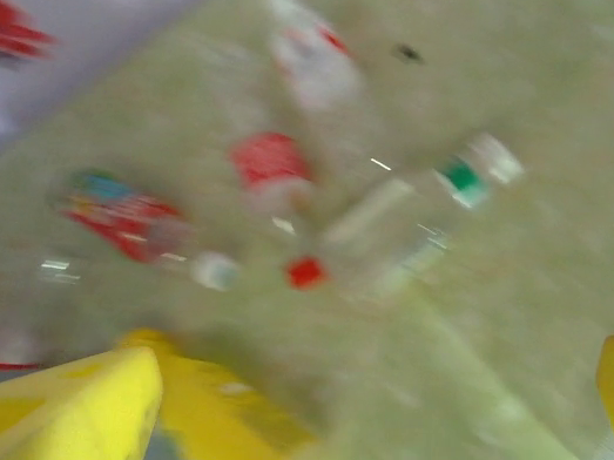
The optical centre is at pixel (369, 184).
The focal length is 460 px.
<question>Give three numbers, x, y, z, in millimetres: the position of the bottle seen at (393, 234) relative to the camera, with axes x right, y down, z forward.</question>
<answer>(21, 42, 391)</answer>
